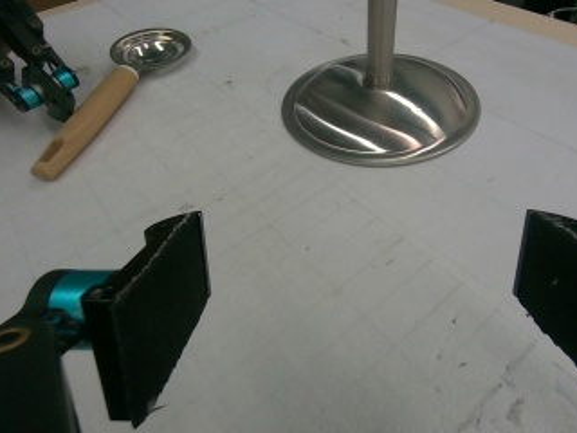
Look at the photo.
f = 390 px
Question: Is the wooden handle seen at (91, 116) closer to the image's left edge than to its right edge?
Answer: yes

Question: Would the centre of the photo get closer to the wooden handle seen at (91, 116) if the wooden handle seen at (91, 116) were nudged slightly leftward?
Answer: no

